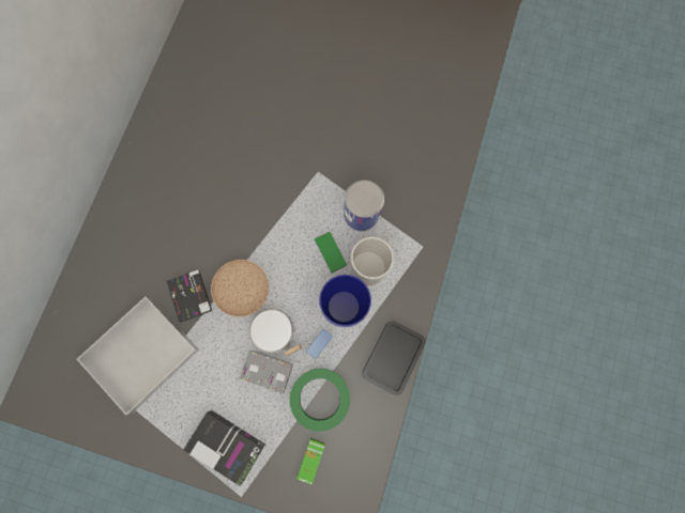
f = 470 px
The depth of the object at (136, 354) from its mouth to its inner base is 2.9 cm.
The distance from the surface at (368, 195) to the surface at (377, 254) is 14.3 cm.
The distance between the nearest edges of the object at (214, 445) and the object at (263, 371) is 7.8 cm.
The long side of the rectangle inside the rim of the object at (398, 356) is 11.1 cm.
